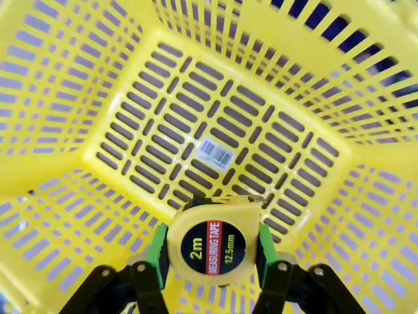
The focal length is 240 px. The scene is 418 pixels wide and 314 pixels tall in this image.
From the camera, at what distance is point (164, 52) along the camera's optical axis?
25.1cm

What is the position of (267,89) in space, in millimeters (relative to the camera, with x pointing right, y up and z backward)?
(64, 80, -245)

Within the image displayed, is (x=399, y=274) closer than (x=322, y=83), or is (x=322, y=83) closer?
(x=399, y=274)

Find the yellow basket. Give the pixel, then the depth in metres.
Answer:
(216, 117), 0.256 metres

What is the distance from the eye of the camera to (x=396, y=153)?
0.166 metres

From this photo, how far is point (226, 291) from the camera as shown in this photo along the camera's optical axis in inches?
8.39

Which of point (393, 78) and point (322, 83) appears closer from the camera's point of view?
point (393, 78)

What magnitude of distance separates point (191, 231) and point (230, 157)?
14.6cm

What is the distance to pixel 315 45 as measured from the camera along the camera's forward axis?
131mm

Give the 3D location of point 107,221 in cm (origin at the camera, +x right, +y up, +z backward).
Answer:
(-9.8, -5.6, -21.1)

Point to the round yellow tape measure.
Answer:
[210, 242]

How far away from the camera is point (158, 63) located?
0.254 metres

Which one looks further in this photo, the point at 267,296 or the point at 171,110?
the point at 171,110

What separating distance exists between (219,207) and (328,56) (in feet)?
0.389

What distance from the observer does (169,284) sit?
0.610 feet

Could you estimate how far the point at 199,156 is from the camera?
26.2 cm

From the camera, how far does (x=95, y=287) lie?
8.1 cm

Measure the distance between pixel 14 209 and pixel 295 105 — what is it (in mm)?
291

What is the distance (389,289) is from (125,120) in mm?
311
